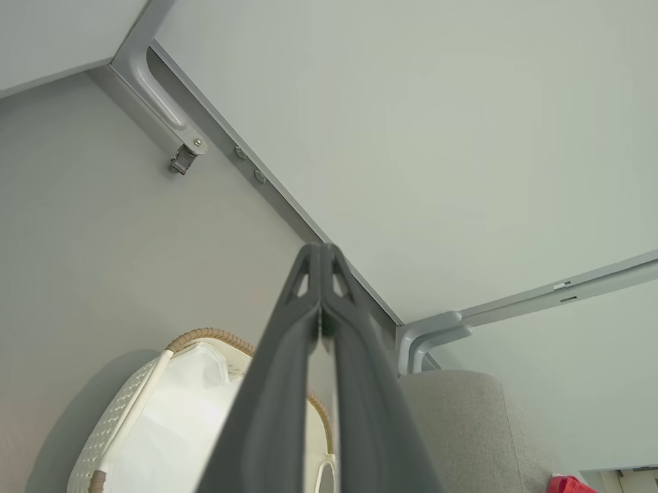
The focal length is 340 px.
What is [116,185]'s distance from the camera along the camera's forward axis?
0.528m

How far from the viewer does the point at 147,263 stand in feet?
1.721

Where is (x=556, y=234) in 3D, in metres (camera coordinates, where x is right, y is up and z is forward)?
(0.478, 0.025, 0.719)

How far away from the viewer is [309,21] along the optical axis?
547mm

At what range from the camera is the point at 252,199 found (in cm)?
78.8

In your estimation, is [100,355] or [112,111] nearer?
[100,355]

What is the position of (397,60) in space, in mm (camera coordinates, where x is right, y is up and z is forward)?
(117, 316, 562)

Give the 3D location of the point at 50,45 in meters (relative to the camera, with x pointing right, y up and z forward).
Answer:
(-0.336, 0.243, 0.365)

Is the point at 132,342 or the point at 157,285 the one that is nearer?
the point at 132,342

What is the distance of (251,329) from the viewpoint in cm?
64.2

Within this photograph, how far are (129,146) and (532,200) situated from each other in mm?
777

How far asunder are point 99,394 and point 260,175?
1.865 feet

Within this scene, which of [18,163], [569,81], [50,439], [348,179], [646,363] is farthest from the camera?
[646,363]

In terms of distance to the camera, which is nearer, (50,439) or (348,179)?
(50,439)

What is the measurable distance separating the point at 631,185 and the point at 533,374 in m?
0.631

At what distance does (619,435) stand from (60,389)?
1560mm

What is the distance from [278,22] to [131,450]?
0.658 meters

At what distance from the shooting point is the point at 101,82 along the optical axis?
1.872 feet

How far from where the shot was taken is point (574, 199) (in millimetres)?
663

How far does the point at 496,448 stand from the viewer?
564mm

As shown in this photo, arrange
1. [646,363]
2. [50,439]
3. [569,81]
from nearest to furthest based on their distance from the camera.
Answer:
[50,439] < [569,81] < [646,363]

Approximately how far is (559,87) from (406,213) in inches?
13.58

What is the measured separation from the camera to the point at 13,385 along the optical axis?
34.7cm
